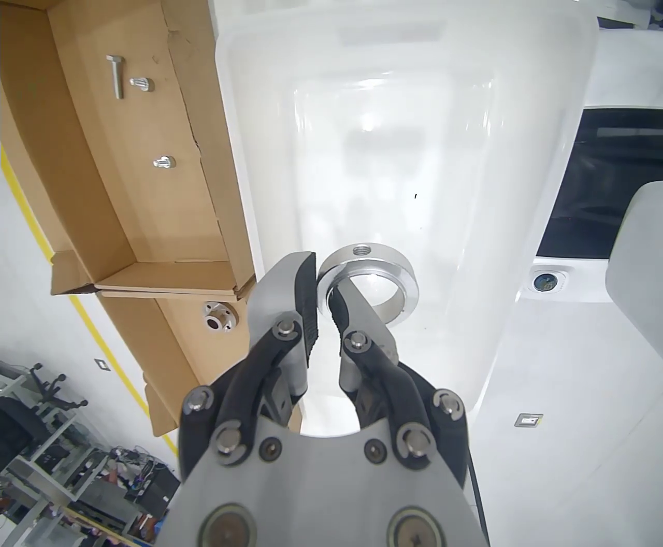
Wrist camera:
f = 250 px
The camera sees the spot at 547,289 at a depth of 569 mm.
For the spot at 119,375 versus the spot at 574,300, the deeper object is the spot at 119,375.
A string stretched from the spot at 547,289 to the spot at 391,24 would measure 664 mm.
From where the picture was taken, the spot at 382,369 is about 78 mm away.
A string stretched from the spot at 574,300 to the spot at 119,375 would measure 2726 mm.
